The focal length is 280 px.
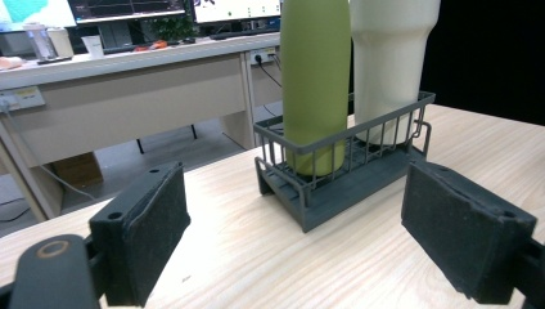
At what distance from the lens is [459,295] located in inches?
9.08

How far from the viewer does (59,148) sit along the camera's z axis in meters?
1.311

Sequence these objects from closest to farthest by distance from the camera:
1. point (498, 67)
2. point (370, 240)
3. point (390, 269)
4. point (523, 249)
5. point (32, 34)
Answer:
point (523, 249), point (390, 269), point (370, 240), point (498, 67), point (32, 34)

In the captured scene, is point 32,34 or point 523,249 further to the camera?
point 32,34

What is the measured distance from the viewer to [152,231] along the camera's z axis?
0.252 feet

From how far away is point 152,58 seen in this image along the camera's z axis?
134.1 cm

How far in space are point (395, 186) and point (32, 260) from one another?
1.264 ft

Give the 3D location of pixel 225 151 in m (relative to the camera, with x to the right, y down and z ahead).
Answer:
(-0.341, -0.026, 2.034)

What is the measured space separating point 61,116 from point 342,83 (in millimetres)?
1436

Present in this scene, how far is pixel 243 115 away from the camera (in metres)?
1.855

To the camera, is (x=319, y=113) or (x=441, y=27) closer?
(x=319, y=113)

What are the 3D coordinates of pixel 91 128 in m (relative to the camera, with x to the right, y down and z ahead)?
(-0.880, -0.130, 1.350)

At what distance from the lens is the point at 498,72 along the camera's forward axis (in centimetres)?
98.8

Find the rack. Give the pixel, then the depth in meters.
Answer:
(347, 187), 0.350 meters

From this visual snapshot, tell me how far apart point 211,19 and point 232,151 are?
2.887 feet

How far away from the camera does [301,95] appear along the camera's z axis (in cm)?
26.7

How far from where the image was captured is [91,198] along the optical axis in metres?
1.614
